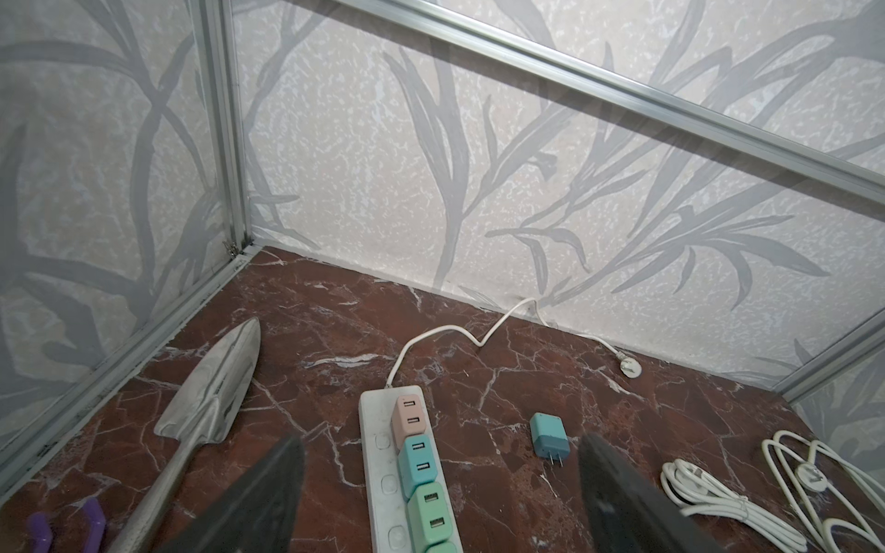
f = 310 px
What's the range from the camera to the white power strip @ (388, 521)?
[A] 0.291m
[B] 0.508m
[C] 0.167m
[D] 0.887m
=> A
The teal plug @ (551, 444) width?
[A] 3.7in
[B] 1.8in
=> B
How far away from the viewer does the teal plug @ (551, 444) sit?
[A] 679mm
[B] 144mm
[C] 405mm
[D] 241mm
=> C
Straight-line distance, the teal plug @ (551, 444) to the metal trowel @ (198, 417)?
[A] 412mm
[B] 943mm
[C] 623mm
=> A
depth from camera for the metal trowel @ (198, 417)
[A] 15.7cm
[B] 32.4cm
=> B
